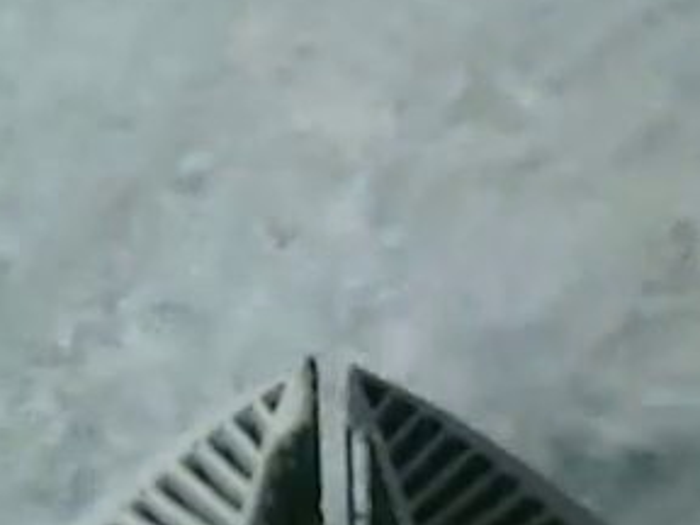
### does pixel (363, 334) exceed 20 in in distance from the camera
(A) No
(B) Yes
A

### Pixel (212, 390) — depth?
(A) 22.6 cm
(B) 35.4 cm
A

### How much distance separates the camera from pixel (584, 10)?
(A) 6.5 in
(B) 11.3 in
B

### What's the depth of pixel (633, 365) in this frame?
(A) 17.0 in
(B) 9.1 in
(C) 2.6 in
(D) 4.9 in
B

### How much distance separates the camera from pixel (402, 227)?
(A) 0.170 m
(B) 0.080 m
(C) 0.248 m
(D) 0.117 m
C

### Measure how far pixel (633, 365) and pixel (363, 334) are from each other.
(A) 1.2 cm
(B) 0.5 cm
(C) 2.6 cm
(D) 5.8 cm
D

